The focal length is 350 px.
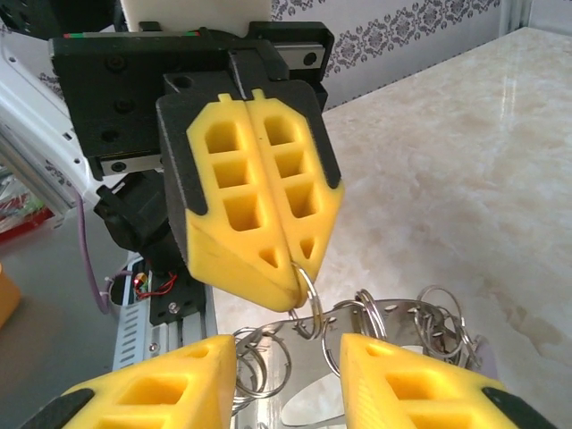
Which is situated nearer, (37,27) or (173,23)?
(173,23)

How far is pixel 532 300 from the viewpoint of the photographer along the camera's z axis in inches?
12.22

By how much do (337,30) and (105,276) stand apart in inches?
23.46

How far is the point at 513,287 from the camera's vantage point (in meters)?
0.324

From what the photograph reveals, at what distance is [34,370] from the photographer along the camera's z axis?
0.428 metres

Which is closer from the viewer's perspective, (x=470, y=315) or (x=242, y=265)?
(x=242, y=265)

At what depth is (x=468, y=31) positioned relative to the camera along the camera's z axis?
73.6 centimetres

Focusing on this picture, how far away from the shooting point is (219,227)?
96 millimetres

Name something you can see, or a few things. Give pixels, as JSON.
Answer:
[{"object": "keyring", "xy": [438, 317]}]

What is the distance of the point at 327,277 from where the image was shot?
0.398 metres

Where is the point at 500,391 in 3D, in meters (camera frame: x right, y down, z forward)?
(0.038, 0.031, 0.062)

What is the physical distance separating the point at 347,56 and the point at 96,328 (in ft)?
2.113

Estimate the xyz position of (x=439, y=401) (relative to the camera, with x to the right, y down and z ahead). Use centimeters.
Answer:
(2.6, 3.2, 6.0)

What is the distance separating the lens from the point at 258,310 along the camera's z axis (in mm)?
393

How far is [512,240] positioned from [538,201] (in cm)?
6.6

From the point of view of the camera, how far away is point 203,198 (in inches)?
3.80

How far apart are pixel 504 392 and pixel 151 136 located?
13.1 cm

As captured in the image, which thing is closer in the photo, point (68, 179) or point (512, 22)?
point (68, 179)
